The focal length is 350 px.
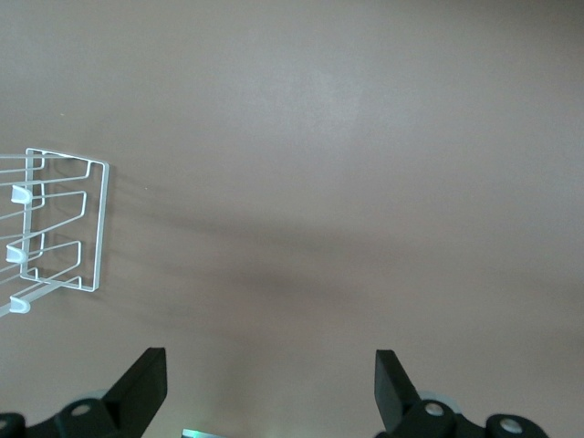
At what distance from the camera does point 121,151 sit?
0.582m

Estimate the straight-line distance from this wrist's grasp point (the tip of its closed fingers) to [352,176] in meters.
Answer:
0.441

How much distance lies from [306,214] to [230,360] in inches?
11.96

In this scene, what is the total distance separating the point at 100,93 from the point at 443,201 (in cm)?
58.0

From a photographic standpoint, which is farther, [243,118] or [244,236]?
[244,236]

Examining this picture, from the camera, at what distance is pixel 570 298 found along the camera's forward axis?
0.589 metres

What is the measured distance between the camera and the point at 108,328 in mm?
644

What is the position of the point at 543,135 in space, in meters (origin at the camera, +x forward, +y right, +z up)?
(0.543, 0.385, 0.136)

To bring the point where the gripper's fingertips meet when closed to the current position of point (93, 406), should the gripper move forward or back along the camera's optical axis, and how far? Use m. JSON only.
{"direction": "back", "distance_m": 0.059}

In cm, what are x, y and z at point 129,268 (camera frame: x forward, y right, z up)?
(62.1, -29.2, -8.1)

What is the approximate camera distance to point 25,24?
0.553 metres

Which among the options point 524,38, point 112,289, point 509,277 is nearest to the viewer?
point 524,38

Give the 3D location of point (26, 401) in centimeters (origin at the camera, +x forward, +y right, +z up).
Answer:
(68.3, -52.1, -34.8)

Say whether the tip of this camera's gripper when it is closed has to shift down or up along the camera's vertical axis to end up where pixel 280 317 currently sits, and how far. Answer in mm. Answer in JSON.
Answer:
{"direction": "down", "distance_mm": 103}

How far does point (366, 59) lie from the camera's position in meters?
0.536

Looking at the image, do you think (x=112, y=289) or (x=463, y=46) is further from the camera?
(x=112, y=289)

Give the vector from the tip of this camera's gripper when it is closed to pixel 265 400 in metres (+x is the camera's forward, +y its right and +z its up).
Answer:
(0.491, -0.044, -0.268)

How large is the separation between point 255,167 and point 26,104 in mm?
390

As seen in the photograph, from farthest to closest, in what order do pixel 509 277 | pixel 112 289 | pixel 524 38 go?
1. pixel 112 289
2. pixel 509 277
3. pixel 524 38

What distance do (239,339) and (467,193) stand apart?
0.462 metres

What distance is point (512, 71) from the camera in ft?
1.734

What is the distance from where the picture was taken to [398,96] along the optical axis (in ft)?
1.785

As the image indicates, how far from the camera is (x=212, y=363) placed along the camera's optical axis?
647mm

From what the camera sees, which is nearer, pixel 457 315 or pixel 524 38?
pixel 524 38

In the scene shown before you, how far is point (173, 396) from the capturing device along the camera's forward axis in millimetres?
664

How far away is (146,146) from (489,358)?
69.1 cm

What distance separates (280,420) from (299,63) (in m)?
0.630
